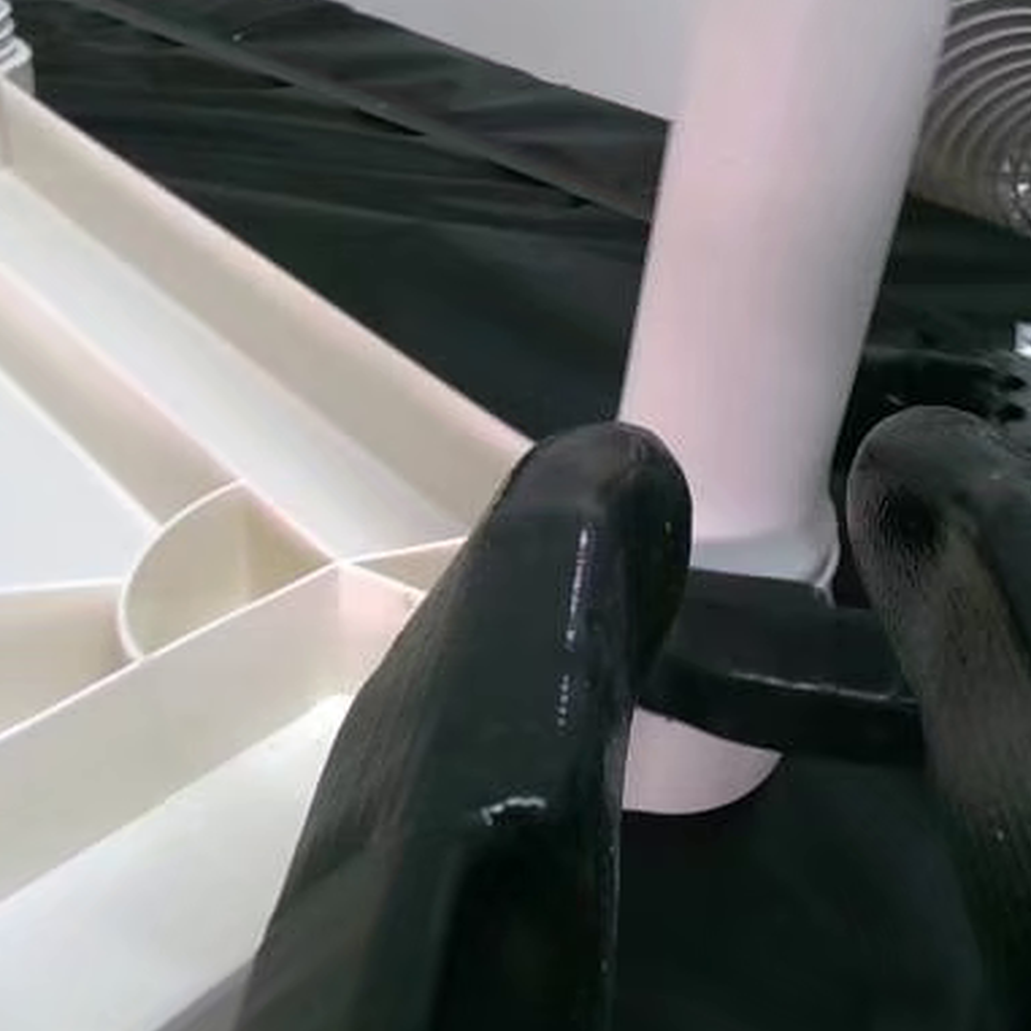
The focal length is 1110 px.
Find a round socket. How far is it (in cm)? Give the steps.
Location: (228, 569)
Edges: (123, 605), (281, 523)
Size in pixels = √((281 - 123)² + (605 - 523)²) = 178 px
Physical size ≈ 3.1 cm
Depth = focal length · physical size / size in pixels = 1110 · 3.1 / 178 = 19.3 cm
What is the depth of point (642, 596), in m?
0.087
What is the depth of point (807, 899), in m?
0.175
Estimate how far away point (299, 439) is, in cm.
25.5
